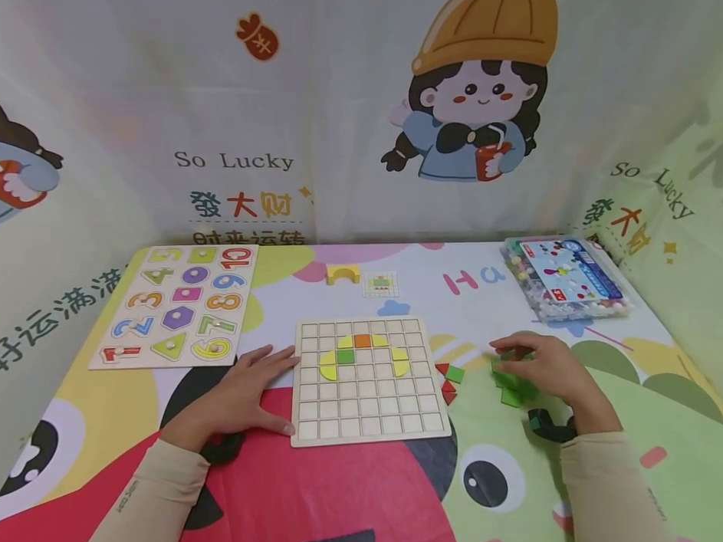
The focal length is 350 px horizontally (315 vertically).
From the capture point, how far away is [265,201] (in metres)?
0.722

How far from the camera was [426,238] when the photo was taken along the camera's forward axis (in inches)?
31.67

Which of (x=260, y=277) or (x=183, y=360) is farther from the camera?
(x=260, y=277)

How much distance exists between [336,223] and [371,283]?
171 mm

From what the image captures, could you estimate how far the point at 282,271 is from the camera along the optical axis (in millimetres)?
702

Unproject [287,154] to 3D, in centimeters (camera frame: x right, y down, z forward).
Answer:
(-13.6, -23.7, 64.5)

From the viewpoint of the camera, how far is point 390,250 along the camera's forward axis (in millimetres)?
766

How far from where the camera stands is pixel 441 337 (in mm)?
604

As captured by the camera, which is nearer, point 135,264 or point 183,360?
point 183,360

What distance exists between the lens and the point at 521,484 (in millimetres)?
457

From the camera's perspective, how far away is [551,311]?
622 millimetres

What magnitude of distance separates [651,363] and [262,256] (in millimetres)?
718

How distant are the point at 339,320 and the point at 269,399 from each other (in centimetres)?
17.7

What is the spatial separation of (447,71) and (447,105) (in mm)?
56

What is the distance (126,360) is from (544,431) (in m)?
0.615

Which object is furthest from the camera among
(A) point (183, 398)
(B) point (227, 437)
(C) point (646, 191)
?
(C) point (646, 191)

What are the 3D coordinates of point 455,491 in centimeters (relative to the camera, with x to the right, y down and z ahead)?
(11.9, 31.1, 45.2)

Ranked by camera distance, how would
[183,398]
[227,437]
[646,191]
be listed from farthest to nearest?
[646,191] → [183,398] → [227,437]

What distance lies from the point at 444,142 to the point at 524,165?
0.565 feet

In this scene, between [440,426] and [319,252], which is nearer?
[440,426]

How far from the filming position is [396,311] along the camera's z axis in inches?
25.25

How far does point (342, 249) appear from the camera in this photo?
76.9cm

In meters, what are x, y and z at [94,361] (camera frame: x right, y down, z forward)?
(-0.417, 0.157, 0.551)
